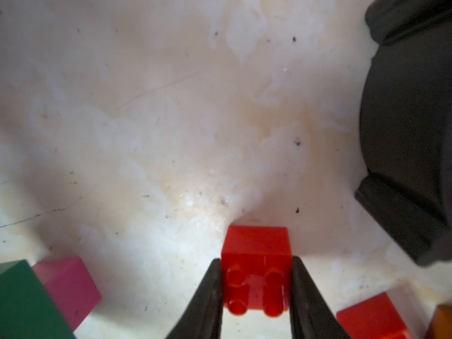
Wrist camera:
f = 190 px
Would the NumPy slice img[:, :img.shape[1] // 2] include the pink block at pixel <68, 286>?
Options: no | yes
yes
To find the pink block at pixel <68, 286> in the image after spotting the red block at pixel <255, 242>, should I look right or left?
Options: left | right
left
